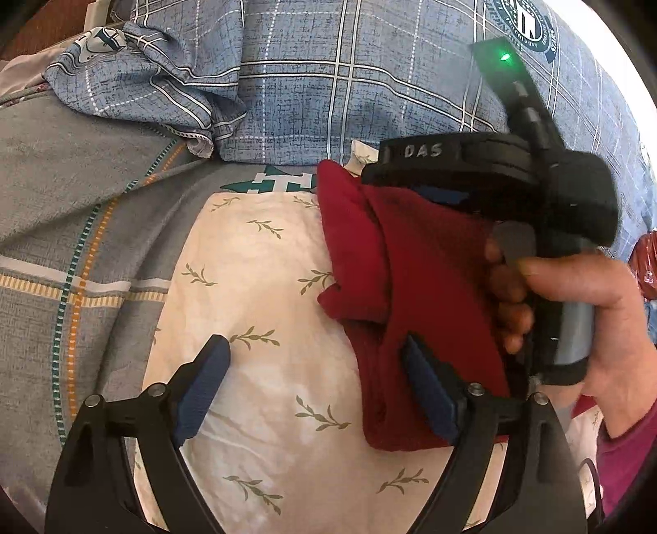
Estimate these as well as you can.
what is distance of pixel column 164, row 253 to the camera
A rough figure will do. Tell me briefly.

Close to 6 in.

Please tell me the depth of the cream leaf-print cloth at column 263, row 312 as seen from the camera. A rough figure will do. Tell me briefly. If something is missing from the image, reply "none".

The camera is 5 in from the cream leaf-print cloth at column 263, row 312.

